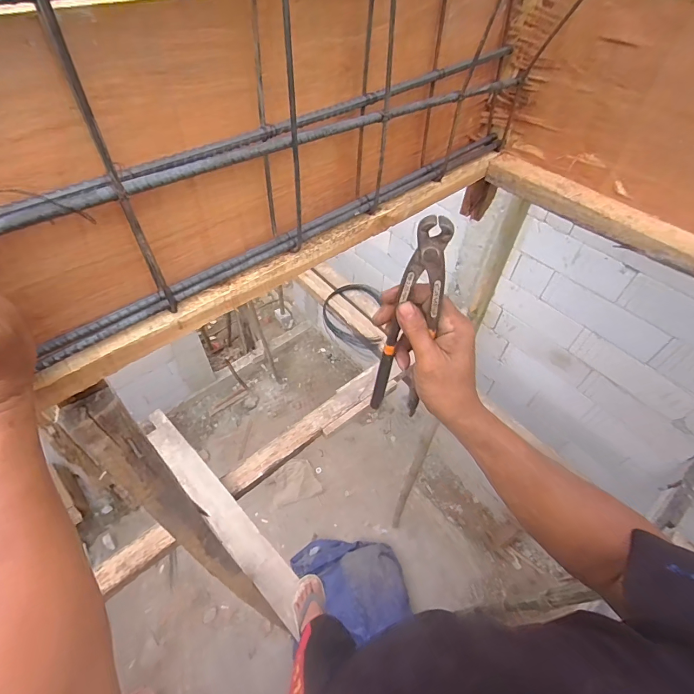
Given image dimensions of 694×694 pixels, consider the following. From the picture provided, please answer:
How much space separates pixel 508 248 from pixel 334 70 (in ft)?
2.933

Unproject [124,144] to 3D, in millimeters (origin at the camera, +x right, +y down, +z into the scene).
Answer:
(-196, -179, 341)

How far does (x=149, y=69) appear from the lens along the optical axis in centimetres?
31.8

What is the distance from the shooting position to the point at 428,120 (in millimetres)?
577

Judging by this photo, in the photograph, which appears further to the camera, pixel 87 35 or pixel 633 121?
pixel 633 121

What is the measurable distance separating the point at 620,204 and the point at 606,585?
549 mm

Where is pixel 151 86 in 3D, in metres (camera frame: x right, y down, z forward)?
(-0.166, -0.222, 0.327)

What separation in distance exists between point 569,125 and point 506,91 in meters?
0.119

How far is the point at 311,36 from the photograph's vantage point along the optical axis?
0.398 meters

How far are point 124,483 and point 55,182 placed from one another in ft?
1.328

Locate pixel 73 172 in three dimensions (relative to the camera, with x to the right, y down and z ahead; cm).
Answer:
(-23.1, -14.8, 32.6)

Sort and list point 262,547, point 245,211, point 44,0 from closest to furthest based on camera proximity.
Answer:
point 44,0 < point 245,211 < point 262,547

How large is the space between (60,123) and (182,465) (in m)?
1.472

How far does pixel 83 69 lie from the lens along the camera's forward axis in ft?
0.971

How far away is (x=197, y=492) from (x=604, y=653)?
1497 mm

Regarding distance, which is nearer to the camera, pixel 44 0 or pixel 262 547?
pixel 44 0

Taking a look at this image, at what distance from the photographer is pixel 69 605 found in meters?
0.281

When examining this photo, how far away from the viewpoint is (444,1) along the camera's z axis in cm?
47.8

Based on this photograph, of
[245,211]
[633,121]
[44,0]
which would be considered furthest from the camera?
[633,121]

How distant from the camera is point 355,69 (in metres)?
0.458

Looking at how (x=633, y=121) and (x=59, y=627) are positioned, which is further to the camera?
(x=633, y=121)

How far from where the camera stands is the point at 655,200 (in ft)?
2.359

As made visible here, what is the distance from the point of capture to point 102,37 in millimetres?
291
